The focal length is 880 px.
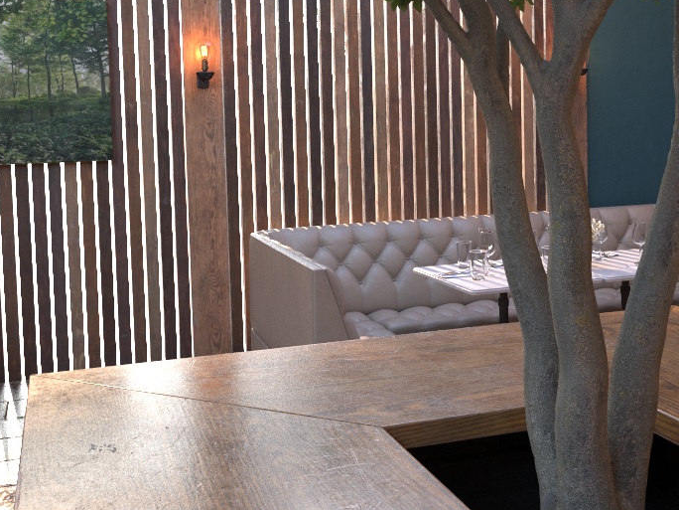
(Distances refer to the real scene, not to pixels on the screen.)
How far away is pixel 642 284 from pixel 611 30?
5.62 m

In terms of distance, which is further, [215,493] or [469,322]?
[469,322]

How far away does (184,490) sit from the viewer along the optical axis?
1397 mm

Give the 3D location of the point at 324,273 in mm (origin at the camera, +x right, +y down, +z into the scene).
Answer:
(-73, 88, 4221)

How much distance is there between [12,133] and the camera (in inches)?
208

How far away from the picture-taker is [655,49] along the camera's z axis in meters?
6.68

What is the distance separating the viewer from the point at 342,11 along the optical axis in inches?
230

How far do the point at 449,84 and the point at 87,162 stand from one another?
2.55 m

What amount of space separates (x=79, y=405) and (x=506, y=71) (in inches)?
42.4

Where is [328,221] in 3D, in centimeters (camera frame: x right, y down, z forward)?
(-8, -23, 603)

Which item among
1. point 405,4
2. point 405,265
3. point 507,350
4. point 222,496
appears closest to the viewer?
point 222,496

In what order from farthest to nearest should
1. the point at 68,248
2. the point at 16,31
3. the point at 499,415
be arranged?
the point at 68,248 > the point at 16,31 > the point at 499,415

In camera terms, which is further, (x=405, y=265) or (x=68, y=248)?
(x=405, y=265)

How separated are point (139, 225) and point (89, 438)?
4.13m

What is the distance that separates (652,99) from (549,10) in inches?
45.2

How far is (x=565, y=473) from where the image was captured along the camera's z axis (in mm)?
1412

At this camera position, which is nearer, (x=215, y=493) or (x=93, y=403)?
(x=215, y=493)

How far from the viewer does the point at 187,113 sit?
563 centimetres

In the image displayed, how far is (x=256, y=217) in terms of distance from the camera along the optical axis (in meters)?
5.88

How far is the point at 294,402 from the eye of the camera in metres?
1.81

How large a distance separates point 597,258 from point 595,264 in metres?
0.17

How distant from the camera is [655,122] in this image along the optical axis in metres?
6.77

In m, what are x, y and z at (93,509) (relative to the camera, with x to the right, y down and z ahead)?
(-0.36, 0.37, 1.34)
